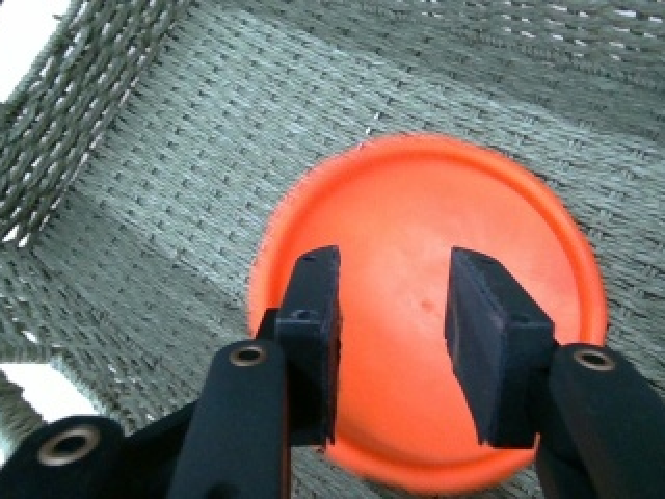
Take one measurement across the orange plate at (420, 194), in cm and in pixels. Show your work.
Actual size ≈ 15.4 cm
Opposite edges: (330, 456), (509, 161)
Apparent size = √((509 - 330)² + (456 - 161)²) = 345 px
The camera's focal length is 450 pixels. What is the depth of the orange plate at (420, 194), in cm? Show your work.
Distance = focal length × actual size / apparent size = 450 × 15.4 / 345 = 20.1 cm
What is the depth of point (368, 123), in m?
0.257
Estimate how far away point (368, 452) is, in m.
0.197
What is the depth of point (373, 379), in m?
0.205
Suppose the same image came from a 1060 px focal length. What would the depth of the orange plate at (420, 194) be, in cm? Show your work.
Distance = focal length × actual size / apparent size = 1060 × 15.4 / 345 = 47.3 cm
